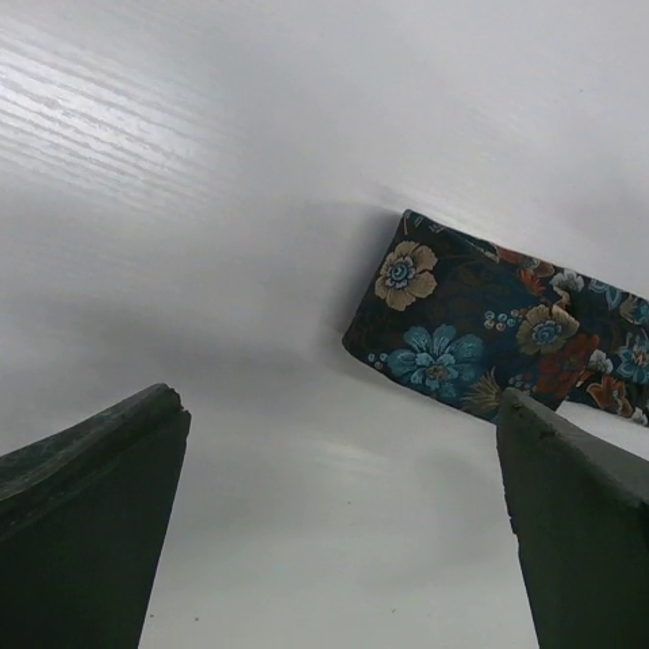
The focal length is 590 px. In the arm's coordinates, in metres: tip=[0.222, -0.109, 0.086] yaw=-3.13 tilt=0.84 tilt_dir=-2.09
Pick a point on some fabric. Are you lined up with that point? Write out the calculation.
Fabric: pixel (482, 321)
Spot straight below the gripper: (243, 340)
Offset right in the picture ≈ 0.064 m
Offset up in the picture ≈ 0.010 m
Picture right, in the arm's axes = (cos(yaw), sin(yaw)) = (cos(-3.13), sin(-3.13)) = (-1.000, -0.012)
Picture up, in the arm's axes = (-sin(yaw), cos(yaw)) = (0.012, -1.000)
Move = offset right · picture right + offset up · picture up = 0.064 · (-1.000, -0.012) + 0.010 · (0.012, -1.000) = (-0.064, -0.011) m
Goal = tip + move = (0.222, -0.109) + (-0.064, -0.011) = (0.158, -0.120) m
Distance to move = √((-0.064)² + (-0.011)²) = 0.065 m
Lined up (within 0.02 m)? 0.065 ≥ 0.02, so no
